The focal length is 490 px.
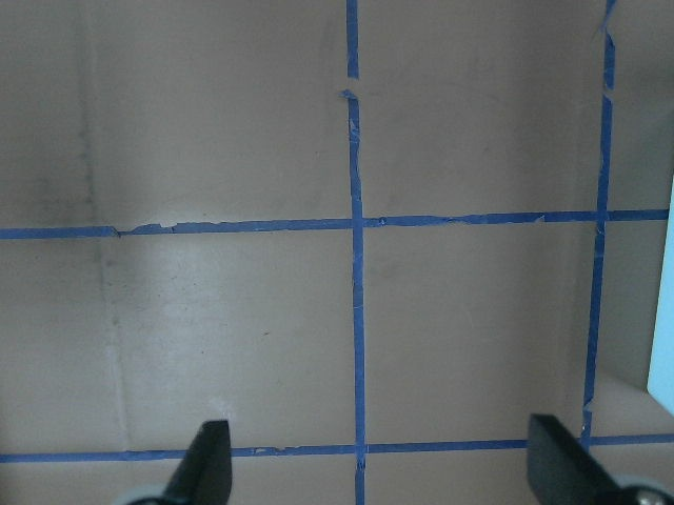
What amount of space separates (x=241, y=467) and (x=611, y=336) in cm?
41.0

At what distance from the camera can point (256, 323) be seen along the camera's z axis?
19.31 inches

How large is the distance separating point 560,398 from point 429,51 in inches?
14.73

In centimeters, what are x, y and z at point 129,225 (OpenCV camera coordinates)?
(-20.8, -2.3, 47.2)

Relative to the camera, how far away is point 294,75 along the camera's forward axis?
1.468 ft

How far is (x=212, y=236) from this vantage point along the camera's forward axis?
1.555ft

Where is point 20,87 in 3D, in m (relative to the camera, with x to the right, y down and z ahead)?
(-0.299, -0.150, 0.448)

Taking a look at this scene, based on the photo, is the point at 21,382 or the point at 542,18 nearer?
the point at 542,18

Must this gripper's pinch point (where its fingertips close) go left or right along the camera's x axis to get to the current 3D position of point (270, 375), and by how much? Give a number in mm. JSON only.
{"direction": "left", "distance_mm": 86}

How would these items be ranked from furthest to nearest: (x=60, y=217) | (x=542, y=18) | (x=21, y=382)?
(x=21, y=382) → (x=60, y=217) → (x=542, y=18)

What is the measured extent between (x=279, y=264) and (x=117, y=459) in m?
0.28

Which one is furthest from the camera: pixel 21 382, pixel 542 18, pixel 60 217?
pixel 21 382

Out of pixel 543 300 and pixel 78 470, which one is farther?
pixel 78 470

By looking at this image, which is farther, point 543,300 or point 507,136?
point 543,300

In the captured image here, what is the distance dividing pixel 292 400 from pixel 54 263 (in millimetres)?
274

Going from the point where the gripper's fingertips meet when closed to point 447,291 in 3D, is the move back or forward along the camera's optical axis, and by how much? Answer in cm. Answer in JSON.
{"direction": "forward", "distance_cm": 32.6}

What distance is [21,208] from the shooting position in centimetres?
46.8

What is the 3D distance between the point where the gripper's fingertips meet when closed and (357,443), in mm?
385

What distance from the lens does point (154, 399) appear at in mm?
505

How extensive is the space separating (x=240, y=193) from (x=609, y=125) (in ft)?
1.16

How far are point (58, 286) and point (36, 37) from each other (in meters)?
0.23

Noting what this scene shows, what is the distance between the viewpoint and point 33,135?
456 millimetres

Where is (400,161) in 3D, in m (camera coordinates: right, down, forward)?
(0.054, -0.083, 0.462)

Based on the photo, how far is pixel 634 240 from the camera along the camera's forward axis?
0.48 meters

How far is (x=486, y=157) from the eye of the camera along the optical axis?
462 millimetres

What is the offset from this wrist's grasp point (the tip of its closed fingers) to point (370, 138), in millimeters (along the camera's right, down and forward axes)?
(14, -164, 299)

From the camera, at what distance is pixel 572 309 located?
0.49m
